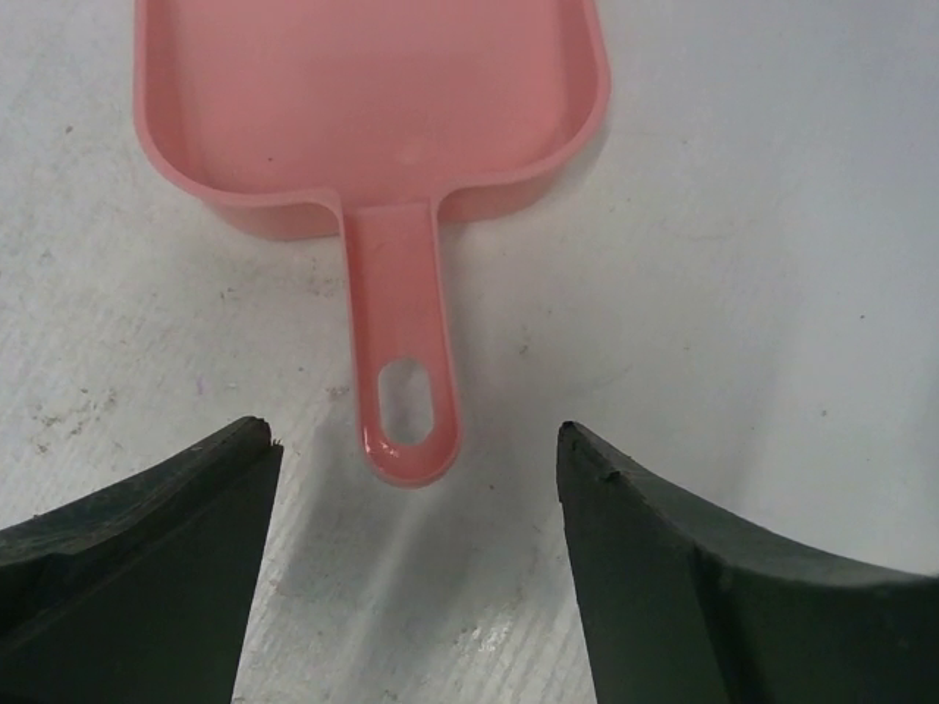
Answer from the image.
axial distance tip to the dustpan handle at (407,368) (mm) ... 22
